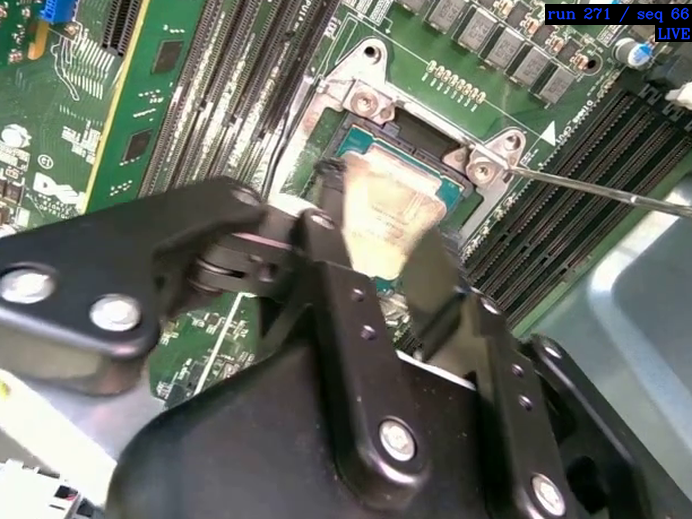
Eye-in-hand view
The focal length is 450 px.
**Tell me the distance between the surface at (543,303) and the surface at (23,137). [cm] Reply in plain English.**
That's roughly 20.6 cm.

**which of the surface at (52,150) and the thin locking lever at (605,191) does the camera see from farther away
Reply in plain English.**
The surface at (52,150) is more distant.

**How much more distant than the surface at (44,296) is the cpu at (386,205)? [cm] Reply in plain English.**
Looks like 9.6 cm.

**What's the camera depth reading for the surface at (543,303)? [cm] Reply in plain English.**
That's 18.7 cm.

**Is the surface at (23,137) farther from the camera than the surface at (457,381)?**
Yes.

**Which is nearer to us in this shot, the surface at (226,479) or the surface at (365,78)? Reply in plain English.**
The closer one is the surface at (226,479).

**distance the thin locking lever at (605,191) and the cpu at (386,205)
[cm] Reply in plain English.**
Looks like 6.8 cm.

